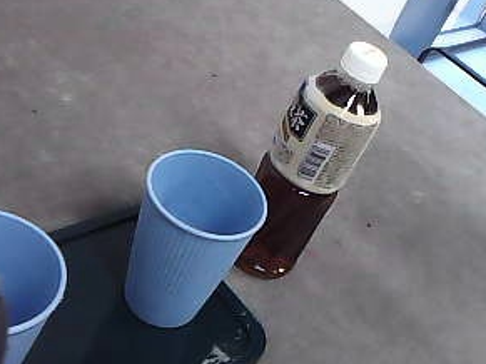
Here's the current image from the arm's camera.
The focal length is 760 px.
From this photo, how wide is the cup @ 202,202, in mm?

The cup @ 202,202 is roughly 72 millimeters across.

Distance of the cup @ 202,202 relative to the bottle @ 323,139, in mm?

The bottle @ 323,139 and the cup @ 202,202 sit about 98 millimeters from each other.

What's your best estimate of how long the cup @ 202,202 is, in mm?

At full length, the cup @ 202,202 measures close to 124 millimeters.

